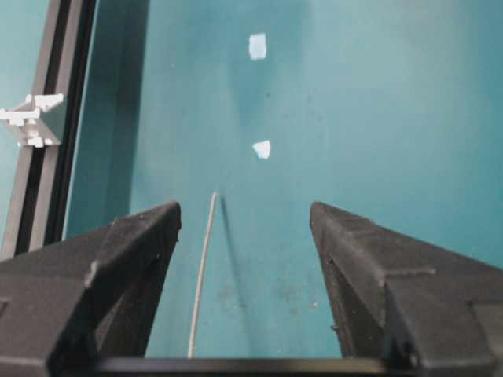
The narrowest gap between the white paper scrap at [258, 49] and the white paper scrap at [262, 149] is 5.7 cm.
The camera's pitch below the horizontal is 67 degrees.
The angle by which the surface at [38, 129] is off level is 86 degrees.
